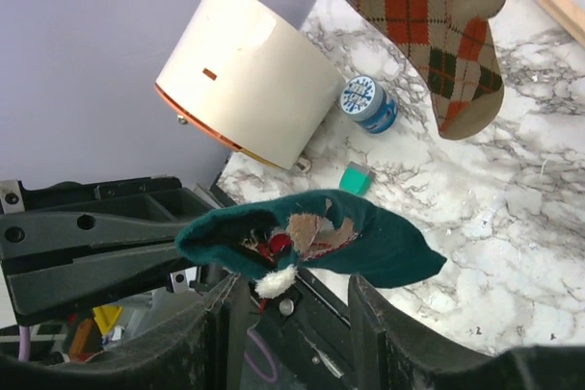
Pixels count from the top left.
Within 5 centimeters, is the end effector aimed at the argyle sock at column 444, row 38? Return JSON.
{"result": false}
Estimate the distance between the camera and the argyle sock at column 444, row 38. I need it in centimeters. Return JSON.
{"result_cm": 27.7}
